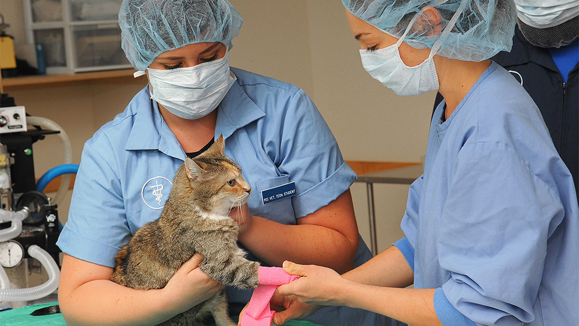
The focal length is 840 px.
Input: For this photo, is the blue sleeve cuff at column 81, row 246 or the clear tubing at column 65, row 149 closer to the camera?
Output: The blue sleeve cuff, I think.
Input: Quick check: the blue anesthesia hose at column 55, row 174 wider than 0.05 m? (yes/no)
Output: No.
